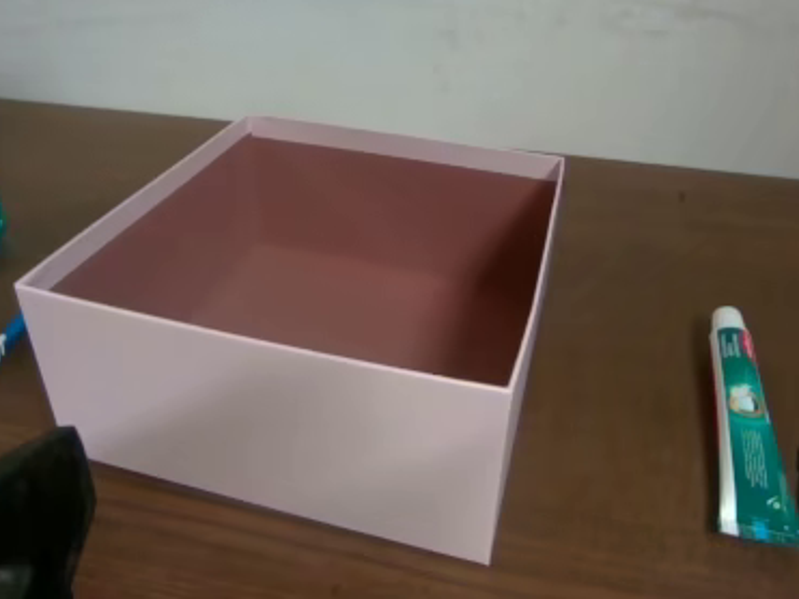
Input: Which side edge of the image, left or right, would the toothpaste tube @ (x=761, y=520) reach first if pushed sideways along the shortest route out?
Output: right
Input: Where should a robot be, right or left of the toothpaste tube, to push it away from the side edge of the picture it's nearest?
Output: right
